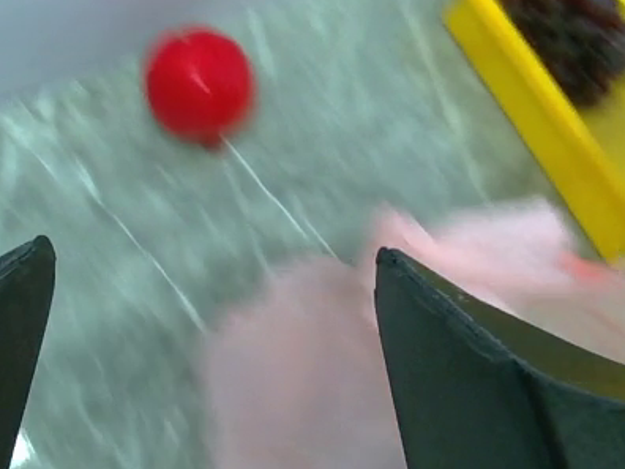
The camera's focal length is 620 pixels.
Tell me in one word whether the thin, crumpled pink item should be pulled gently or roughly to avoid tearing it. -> Gently
what depth is the point at (398, 442) at
Use centimeters. -> About 43 cm
How far from the camera would you say the yellow tray at (531, 119) is, in centimeters? -> About 53 cm
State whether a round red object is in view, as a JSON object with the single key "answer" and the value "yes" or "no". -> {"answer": "yes"}
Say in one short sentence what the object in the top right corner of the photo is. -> It is a yellow tray or box with something dark in it.
